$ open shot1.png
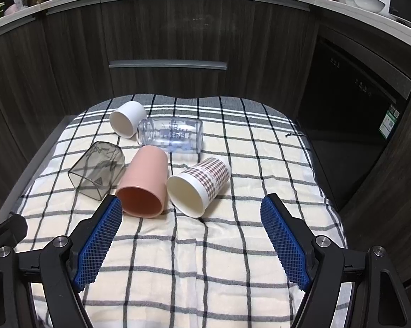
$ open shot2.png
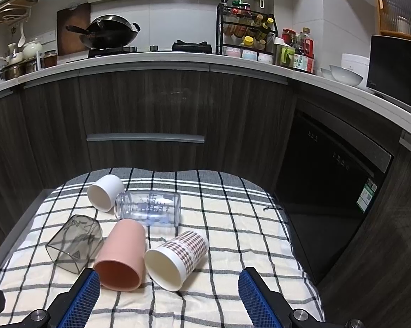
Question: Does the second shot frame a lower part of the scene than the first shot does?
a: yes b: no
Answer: b

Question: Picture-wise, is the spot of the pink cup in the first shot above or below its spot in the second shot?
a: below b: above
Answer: b

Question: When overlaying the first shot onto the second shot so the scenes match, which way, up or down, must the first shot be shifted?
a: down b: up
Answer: a

